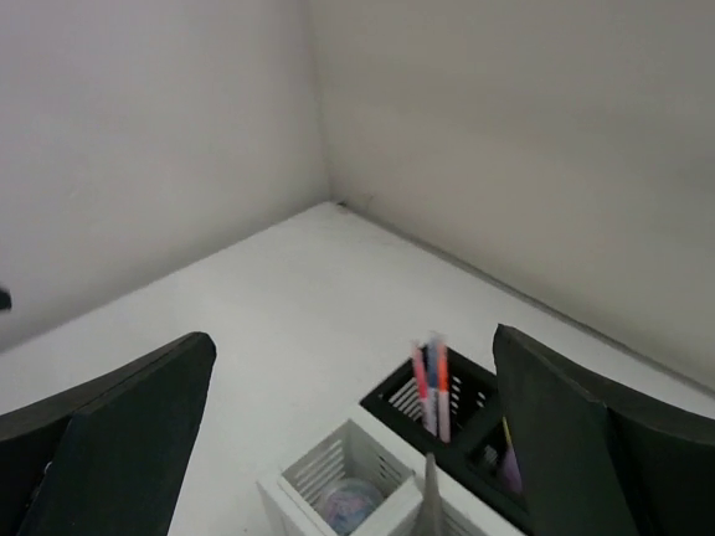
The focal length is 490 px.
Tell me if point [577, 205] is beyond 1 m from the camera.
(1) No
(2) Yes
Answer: 1
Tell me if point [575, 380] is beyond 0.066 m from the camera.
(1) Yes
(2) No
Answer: 1
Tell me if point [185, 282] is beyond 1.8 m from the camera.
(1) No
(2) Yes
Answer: 1
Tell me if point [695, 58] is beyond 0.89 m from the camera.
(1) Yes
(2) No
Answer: 2
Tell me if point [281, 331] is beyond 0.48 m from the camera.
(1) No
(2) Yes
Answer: 2
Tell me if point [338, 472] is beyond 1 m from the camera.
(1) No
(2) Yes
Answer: 1
